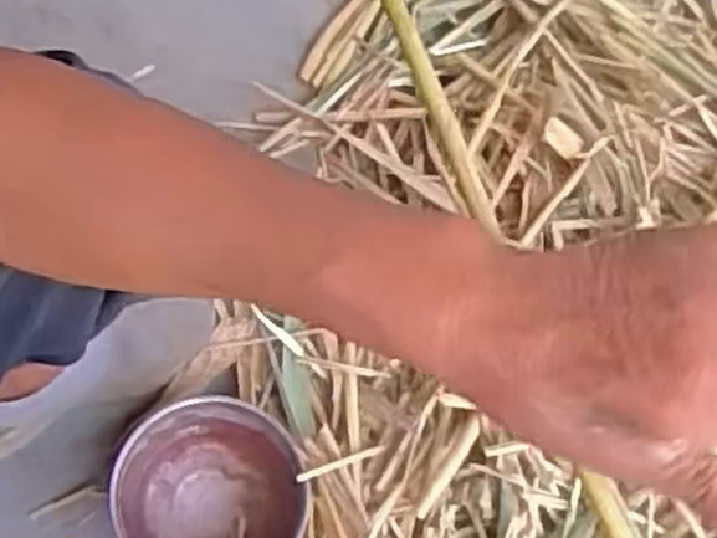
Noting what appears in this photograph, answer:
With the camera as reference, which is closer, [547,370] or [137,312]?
[547,370]

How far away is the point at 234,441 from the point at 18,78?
0.555m

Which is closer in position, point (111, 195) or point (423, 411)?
point (111, 195)

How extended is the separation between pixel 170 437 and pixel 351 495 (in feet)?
0.544

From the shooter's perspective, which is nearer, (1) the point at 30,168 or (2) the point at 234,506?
(1) the point at 30,168

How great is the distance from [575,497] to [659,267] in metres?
0.520

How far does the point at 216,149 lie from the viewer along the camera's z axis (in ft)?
1.243

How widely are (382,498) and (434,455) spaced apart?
5.8 cm

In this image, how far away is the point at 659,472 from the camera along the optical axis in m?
0.357

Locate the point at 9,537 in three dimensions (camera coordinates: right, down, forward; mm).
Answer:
(-303, 233, 844)

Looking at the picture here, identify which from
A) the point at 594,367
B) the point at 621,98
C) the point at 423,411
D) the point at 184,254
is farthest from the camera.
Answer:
the point at 621,98

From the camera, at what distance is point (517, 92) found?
966 mm

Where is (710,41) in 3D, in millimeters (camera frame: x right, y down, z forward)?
(343, -222, 999)

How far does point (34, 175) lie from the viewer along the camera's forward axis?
0.362m

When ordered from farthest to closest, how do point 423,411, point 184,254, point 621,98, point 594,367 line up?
point 621,98, point 423,411, point 184,254, point 594,367

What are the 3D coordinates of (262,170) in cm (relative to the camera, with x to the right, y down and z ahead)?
(-3.7, -3.8, 38.2)

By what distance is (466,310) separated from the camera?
1.162ft

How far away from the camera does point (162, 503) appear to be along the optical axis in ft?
2.837

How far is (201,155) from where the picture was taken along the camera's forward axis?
1.223 feet

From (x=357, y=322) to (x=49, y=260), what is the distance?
12.8 centimetres

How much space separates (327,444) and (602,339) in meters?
0.538

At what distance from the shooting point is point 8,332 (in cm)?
48.4

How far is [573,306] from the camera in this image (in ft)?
1.147
